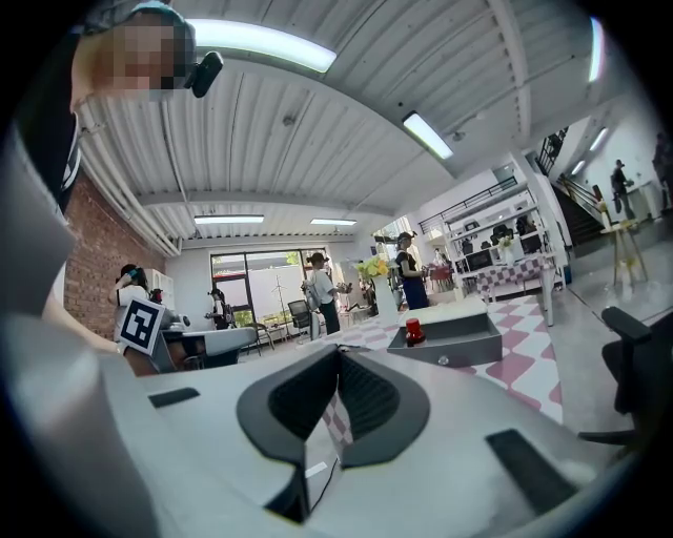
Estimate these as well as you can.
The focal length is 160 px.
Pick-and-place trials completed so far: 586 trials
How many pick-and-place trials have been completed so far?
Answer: So far, 586 trials have been completed.
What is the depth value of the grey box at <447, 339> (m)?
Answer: 0.35 m
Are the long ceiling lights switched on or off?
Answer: The ceiling lights are switched on.
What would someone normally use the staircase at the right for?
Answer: Walking between floors.
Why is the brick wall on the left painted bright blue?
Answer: It isn't blue; it's reddish-brown.
